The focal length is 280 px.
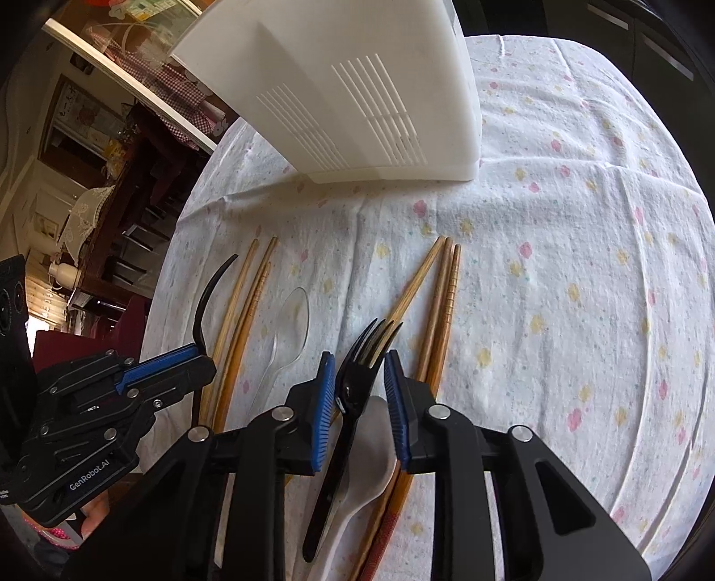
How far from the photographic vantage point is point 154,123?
0.996m

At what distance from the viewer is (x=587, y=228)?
108 millimetres

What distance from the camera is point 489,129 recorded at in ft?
0.506

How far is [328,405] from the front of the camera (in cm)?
9.4

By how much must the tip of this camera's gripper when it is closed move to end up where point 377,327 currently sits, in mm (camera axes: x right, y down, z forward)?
(11, -19, 18)

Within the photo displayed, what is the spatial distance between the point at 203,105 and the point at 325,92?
1313 millimetres

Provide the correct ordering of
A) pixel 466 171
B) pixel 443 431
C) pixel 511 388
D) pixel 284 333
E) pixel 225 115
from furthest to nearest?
pixel 225 115 > pixel 284 333 > pixel 466 171 > pixel 511 388 > pixel 443 431

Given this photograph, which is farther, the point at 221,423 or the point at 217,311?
the point at 217,311

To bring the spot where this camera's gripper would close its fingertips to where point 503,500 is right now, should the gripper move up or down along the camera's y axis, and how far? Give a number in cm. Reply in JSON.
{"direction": "down", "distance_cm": 2.0}

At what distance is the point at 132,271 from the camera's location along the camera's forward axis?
87.25 inches

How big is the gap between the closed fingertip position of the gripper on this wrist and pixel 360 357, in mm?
11

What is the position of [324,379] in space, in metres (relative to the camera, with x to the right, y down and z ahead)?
(-0.011, 0.031, 0.099)

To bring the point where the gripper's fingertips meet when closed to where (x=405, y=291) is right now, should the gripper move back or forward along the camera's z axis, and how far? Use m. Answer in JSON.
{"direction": "forward", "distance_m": 0.020}

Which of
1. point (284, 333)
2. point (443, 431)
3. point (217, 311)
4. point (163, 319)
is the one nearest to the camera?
point (443, 431)

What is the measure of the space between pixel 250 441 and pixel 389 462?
0.082m

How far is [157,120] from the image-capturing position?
38.92 inches

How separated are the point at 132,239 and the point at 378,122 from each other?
2.953 m

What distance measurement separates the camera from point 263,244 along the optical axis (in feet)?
0.716

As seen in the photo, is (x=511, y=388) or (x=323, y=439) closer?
(x=323, y=439)

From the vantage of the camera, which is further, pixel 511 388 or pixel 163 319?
pixel 163 319

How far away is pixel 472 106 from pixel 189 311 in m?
0.289

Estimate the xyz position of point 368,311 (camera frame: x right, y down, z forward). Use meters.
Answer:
(0.007, 0.009, 0.155)

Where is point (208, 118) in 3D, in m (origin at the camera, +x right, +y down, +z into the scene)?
(-0.700, -0.845, 0.982)

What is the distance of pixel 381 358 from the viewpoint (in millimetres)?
137

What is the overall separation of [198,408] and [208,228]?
194 millimetres

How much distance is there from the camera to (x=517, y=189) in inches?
5.25

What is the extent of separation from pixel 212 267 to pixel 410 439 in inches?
9.67
